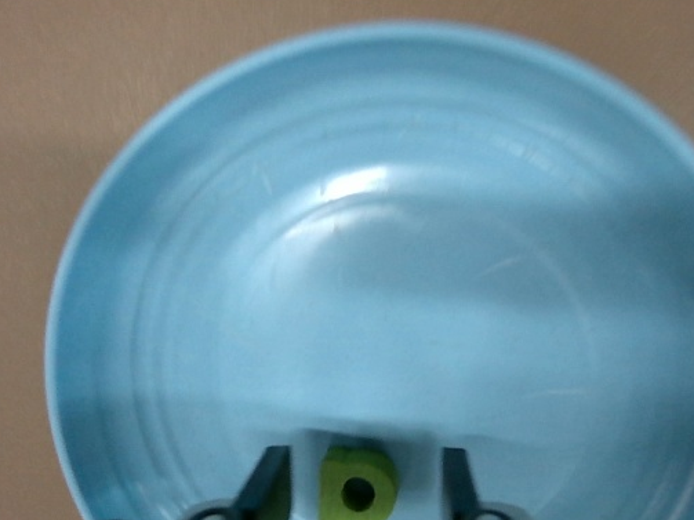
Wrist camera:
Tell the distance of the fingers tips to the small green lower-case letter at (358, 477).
6 mm
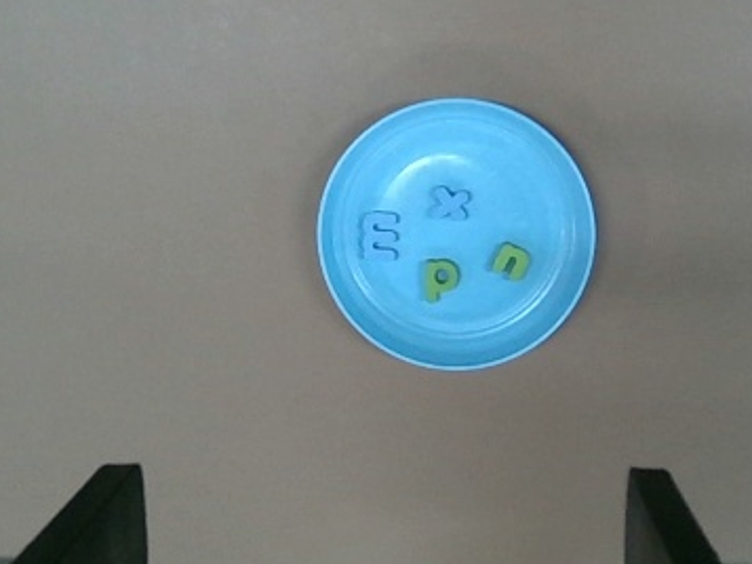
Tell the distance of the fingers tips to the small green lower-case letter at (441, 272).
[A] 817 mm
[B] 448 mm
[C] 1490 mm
B
